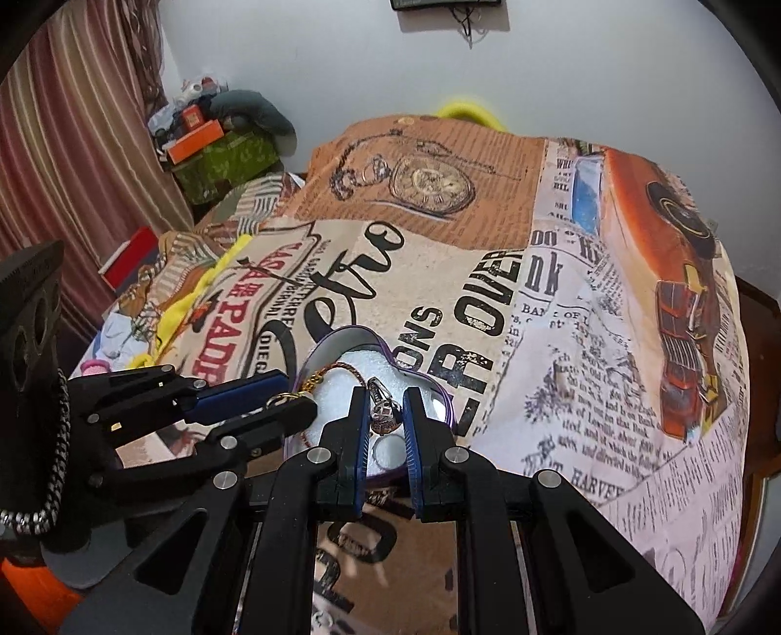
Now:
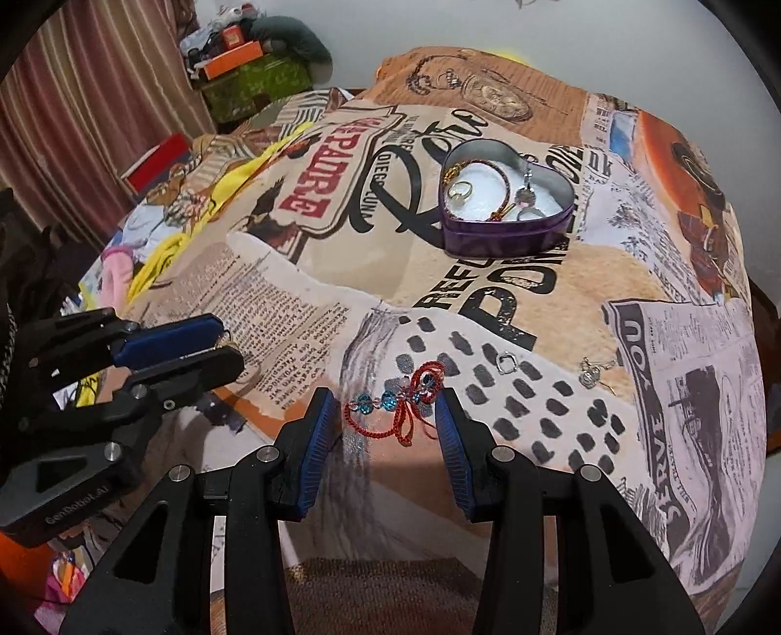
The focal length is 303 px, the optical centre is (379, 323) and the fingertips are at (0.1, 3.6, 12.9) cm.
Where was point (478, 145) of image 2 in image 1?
[340, 340]
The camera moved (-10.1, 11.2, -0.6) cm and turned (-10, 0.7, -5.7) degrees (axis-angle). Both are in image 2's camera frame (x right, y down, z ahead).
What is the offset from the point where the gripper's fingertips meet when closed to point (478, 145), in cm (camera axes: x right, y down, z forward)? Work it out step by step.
Same point in image 1: (340, 340)
Lens distortion: too large to triangulate
Depth by eye: about 19.9 cm
Right of the camera: about 7.7 cm
Down from the camera: about -13.9 cm
Offset = (right, down, depth) - fingertips = (7.7, -13.9, 19.9) - (0.1, 3.6, 12.9) = (7.6, -17.5, 7.0) cm
Would closing now pinch that exact spot? no
